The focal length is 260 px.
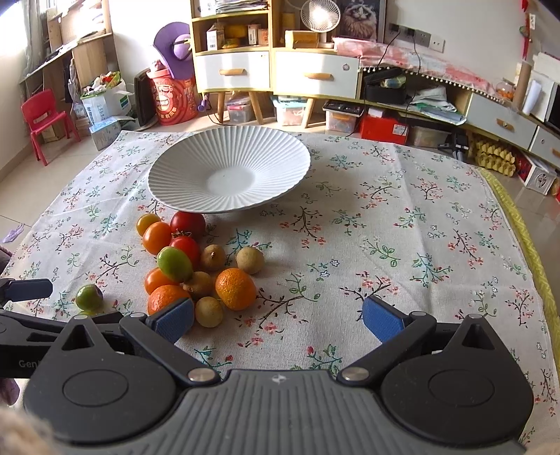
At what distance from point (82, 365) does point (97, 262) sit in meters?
0.274

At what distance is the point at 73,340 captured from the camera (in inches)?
2.38

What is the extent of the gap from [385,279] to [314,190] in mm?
153

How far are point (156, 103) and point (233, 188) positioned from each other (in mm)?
1295

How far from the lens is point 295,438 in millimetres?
37

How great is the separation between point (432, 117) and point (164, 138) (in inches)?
41.75

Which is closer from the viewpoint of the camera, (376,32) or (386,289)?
(386,289)

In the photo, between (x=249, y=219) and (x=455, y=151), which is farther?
(x=455, y=151)

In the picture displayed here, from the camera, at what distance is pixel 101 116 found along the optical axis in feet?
3.974

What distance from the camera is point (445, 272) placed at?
235 mm

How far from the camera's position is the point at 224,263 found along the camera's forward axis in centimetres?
25.2

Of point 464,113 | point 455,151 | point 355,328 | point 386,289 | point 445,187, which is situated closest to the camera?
point 355,328

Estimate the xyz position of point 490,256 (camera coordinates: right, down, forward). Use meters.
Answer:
(0.266, 0.023, 0.245)

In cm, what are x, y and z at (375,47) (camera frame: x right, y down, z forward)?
(42.0, -81.9, 84.2)

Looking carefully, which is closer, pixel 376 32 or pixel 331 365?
pixel 331 365

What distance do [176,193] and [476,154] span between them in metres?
1.394

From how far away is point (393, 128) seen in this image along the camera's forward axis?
105.2cm

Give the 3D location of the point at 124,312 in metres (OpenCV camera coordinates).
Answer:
(-0.153, 0.075, 0.221)

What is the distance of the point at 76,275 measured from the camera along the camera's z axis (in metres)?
0.248

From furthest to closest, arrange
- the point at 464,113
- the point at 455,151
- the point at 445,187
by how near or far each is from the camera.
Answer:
the point at 455,151 → the point at 464,113 → the point at 445,187

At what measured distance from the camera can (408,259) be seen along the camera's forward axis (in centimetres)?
25.0

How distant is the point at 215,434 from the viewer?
0.037m

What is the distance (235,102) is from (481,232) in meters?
1.237
